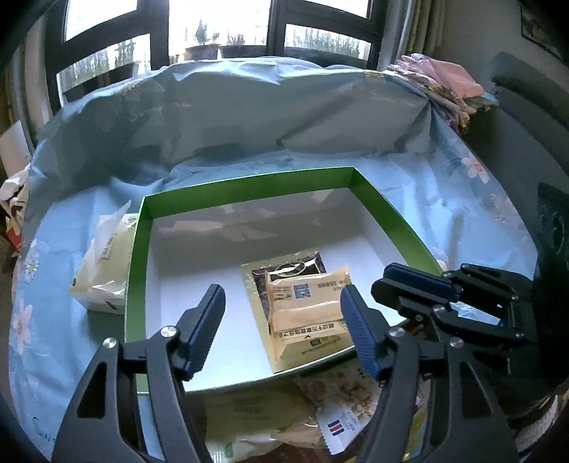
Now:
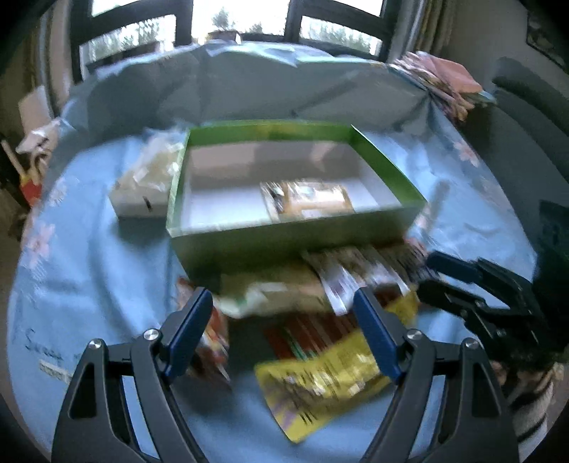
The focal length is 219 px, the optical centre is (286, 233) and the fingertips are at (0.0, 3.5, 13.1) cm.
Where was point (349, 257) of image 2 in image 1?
[352, 376]
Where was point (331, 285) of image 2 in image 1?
[329, 423]
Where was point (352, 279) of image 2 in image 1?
[354, 416]
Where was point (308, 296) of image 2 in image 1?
[301, 443]
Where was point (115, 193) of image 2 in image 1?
[74, 291]
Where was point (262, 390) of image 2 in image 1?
out of view
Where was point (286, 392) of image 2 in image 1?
out of view
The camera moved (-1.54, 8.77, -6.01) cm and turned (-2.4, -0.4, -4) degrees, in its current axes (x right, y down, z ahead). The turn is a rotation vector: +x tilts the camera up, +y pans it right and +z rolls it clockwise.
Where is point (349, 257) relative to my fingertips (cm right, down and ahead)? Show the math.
Match in image 1: (352, 376)
Lens distortion: too large to triangulate
Depth by eye ≈ 20.4 cm
Right of the camera ≈ 6.2 cm
Down from the camera ≈ 2.3 cm
From the fingertips = (right, down, depth) - fingertips = (6.2, 2.3, 20.4) - (0.0, 3.5, 13.1) = (6.2, -1.2, 7.3) cm
Would closing now pinch that exact spot? no
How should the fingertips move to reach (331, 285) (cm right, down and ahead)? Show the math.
Match in image 1: (329, 423)
Lens distortion: too large to triangulate
Depth by eye ≈ 17.0 cm
Right of the camera ≈ 3.7 cm
Down from the camera ≈ 4.2 cm
From the fingertips = (right, down, depth) - fingertips = (3.7, 4.2, 17.0) - (0.0, 3.5, 13.1) = (3.7, 0.7, 3.9) cm
Would closing now pinch that exact spot? no
